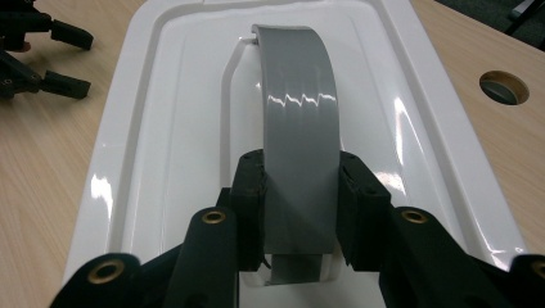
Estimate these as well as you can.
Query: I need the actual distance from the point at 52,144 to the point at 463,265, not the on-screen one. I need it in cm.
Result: ~36cm
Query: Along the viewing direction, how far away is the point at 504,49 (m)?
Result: ~0.33m
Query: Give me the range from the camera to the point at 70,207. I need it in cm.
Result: ~26cm
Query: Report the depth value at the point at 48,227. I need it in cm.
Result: ~25cm
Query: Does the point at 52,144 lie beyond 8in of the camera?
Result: Yes
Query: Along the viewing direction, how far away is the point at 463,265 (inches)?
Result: ~2in
